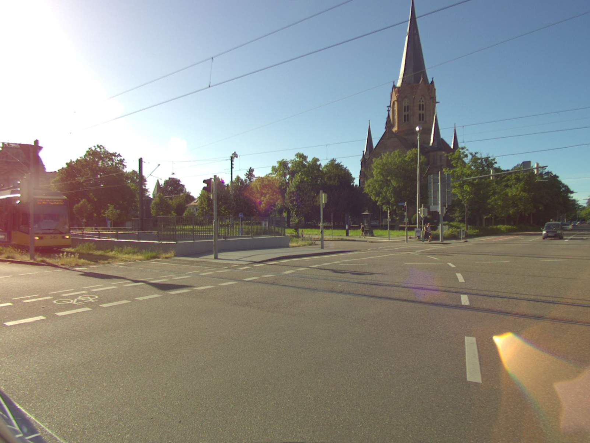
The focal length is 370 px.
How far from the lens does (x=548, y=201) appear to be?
75.4 meters

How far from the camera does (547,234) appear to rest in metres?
37.7

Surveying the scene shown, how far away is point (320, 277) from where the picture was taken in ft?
32.9

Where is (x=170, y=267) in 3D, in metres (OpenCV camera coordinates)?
(-4.27, 1.51, 12.63)

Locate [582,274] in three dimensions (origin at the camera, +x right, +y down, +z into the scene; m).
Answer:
(7.39, 1.33, 9.48)

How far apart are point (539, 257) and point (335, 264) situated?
9.65 meters

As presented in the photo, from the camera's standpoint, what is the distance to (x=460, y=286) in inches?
327

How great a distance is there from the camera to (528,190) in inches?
3130

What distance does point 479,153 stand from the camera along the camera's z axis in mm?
50176

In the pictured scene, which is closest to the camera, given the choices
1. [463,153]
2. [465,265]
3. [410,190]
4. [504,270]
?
[504,270]

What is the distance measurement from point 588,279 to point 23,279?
14.9 m

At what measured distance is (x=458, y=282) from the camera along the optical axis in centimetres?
856

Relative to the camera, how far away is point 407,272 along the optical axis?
1035 cm

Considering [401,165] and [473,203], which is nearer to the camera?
[473,203]

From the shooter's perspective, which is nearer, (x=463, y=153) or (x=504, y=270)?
(x=504, y=270)

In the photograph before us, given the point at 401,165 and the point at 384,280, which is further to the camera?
the point at 401,165

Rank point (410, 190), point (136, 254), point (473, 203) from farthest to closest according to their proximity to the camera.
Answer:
point (410, 190) > point (473, 203) > point (136, 254)

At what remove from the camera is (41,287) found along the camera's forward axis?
8911 mm

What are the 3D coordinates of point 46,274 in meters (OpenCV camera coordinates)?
(-7.59, 1.59, 11.25)

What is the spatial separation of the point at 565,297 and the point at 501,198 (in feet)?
218

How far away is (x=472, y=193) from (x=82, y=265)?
5219cm

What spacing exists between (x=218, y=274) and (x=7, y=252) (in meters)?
12.8

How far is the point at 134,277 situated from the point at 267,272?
3.80 m
